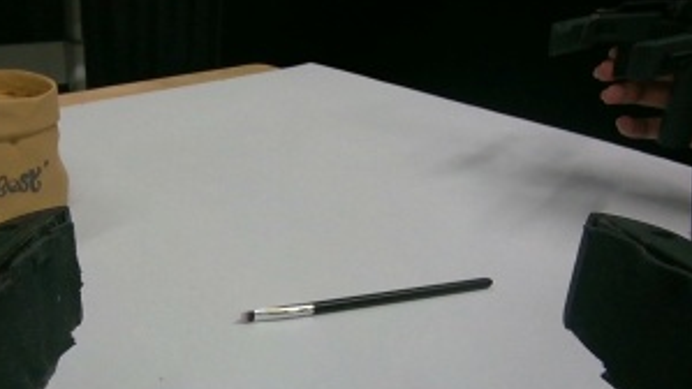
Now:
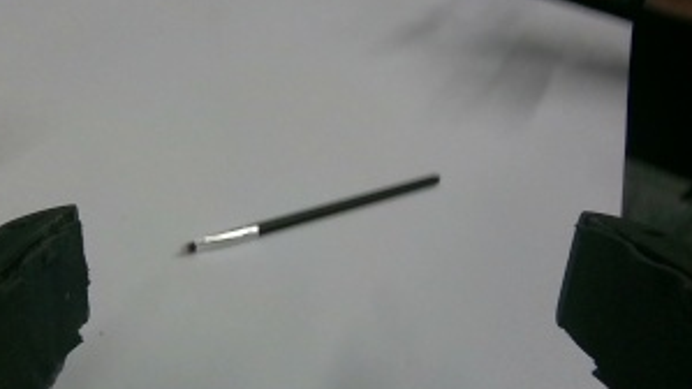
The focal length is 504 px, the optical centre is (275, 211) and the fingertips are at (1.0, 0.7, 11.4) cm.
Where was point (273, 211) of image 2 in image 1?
[329, 295]
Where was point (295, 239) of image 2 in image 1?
[346, 320]
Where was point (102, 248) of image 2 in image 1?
[172, 311]
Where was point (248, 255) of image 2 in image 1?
[301, 330]
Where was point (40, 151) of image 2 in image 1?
[129, 229]
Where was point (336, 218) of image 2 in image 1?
[388, 307]
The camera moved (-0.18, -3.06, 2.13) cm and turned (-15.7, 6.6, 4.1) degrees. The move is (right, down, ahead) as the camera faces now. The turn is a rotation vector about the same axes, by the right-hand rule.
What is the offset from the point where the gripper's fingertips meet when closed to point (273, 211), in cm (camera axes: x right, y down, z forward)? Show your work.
Same point in image 1: (329, 295)
Lens distortion: small
With the camera's turn undone = (329, 295) rotated by (15.7, -6.6, -4.1) degrees = (271, 154)
Parallax in y = 154 - 211 = -57 px
Pixels from centre = 154 - 211 = -57 px
Depth = (focal length * move down - pixels from centre * move ahead) / parallax = (504 * (-3.06) - (-57) * 2.13) / (-57) = (-1542.24 - (-121.41)) / (-57) = -1420.83 / (-57) = 24.9 cm
Right of the camera = (x - centre x) * depth / focal length = (273 - 275) * 24.9 / 504 = -0.1 cm
Down from the camera = (y - centre y) * depth / focal length = (211 - 211) * 24.9 / 504 = 0.0 cm
Offset = (right, down, depth) - fingertips = (-0.1, 0.0, 24.9) - (1.0, 0.7, 11.4) = (-1.1, -0.7, 13.5) cm
Would the fingertips close on that exact spot? no
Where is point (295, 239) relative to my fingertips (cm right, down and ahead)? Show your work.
Same point in image 1: (346, 320)
Lens distortion: small
With the camera's turn undone = (346, 320) rotated by (15.7, -6.6, -4.1) degrees = (289, 177)
Parallax in y = 177 - 239 = -62 px
Pixels from centre = 177 - 211 = -34 px
Depth = (focal length * move down - pixels from centre * move ahead) / parallax = (504 * (-3.06) - (-34) * 2.13) / (-62) = (-1542.24 - (-72.42)) / (-62) = -1469.82 / (-62) = 23.7 cm
Right of the camera = (x - centre x) * depth / focal length = (295 - 275) * 23.7 / 504 = 0.9 cm
Down from the camera = (y - centre y) * depth / focal length = (239 - 211) * 23.7 / 504 = 1.3 cm
Offset = (right, down, depth) - fingertips = (0.9, 1.3, 23.7) - (1.0, 0.7, 11.4) = (-0.1, 0.6, 12.3) cm
Would the fingertips close on that exact spot? no
